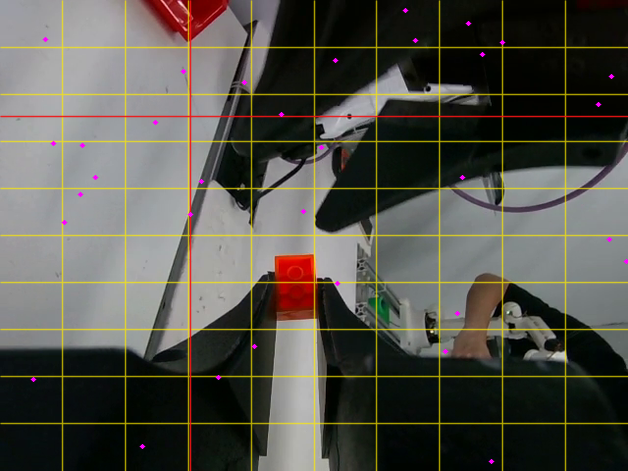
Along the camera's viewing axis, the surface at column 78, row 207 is 355 millimeters out.
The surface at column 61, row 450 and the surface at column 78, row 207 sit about 384 millimeters from each other.
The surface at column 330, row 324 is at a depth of 95 millimeters.
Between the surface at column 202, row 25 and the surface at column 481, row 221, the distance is 1116 millimeters.
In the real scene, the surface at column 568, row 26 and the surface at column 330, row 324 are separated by 119 millimeters, point to point.
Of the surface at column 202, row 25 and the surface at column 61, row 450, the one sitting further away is the surface at column 202, row 25.
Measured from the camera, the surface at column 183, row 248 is 463 millimeters away.
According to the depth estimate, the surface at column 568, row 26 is 120 millimeters from the camera.
